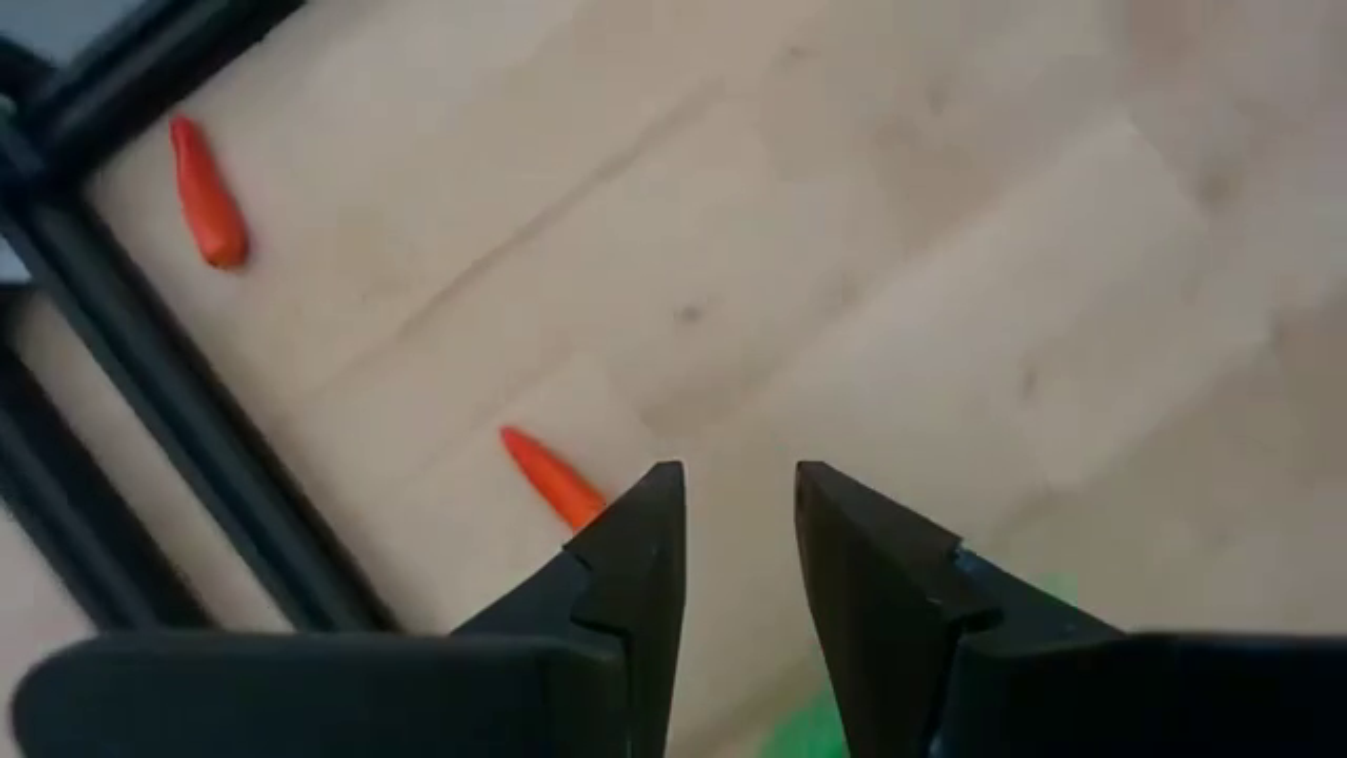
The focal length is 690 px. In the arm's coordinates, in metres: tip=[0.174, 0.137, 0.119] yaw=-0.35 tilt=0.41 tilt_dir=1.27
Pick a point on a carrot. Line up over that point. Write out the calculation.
Carrot: at (213, 213)
Spot straight below the gripper: (718, 462)
Error right in the image ≈ -0.176 m
Error up in the image ≈ 0.088 m
Image right, in the arm's axes = (cos(yaw), sin(yaw)) = (cos(-0.35), sin(-0.35)) = (0.939, -0.343)
Image up, in the arm's axes = (-sin(yaw), cos(yaw)) = (0.343, 0.939)
Move = error right × image right + error up × image up = -0.176 × (0.939, -0.343) + 0.088 × (0.343, 0.939) = (-0.135, 0.143) m
New position = tip + move = (0.174, 0.137) + (-0.135, 0.143) = (0.039, 0.280) m
Distance to move = √((-0.135)² + 0.143²) = 0.197 m
Lined up before the move (within 0.02 m)? 0.197 ≥ 0.02, so no
